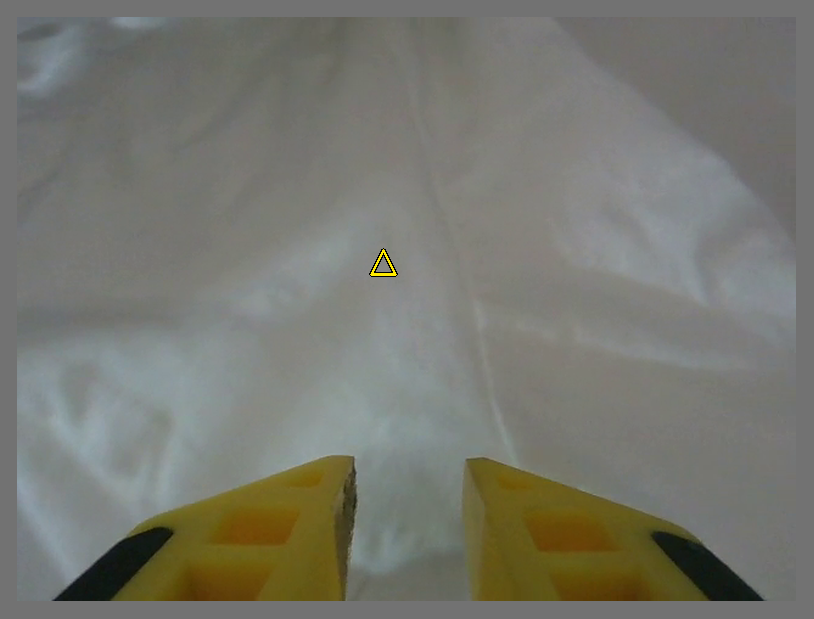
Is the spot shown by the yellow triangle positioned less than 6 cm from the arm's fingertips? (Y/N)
N
